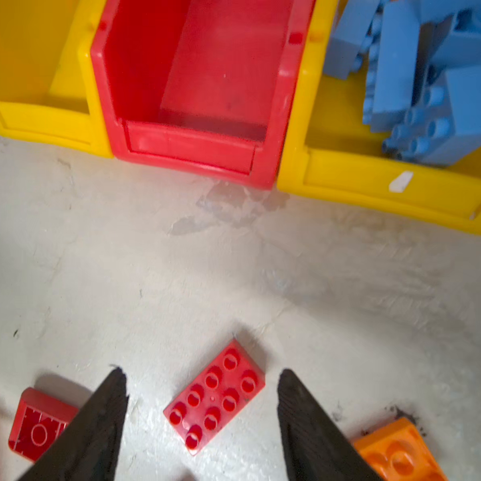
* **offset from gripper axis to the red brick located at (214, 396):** right: 0.3 in, down: 3.1 in
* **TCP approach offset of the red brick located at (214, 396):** 2.1 in
